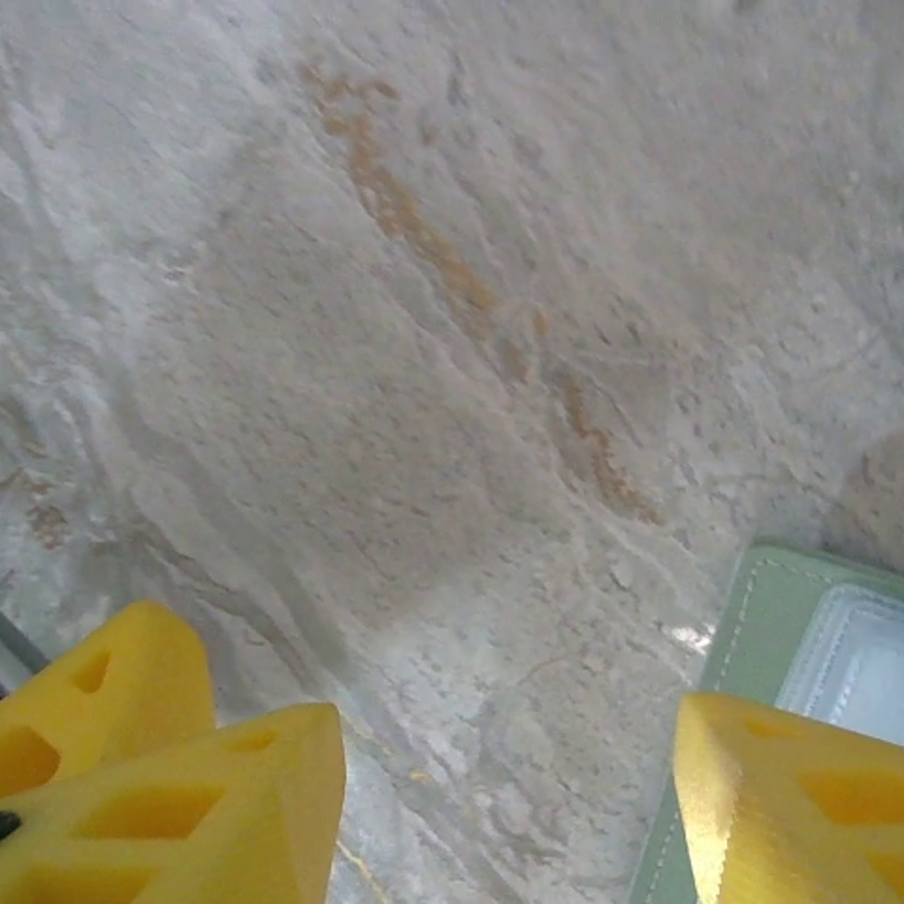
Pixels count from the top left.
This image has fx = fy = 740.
The card holder located at (746, 631) sideways from the fingers: how far? Answer: Right: 45 millimetres.
What is the depth gap between the gripper fingertips and the card holder located at (746, 631), along the approach direction only? Answer: About 40 millimetres.
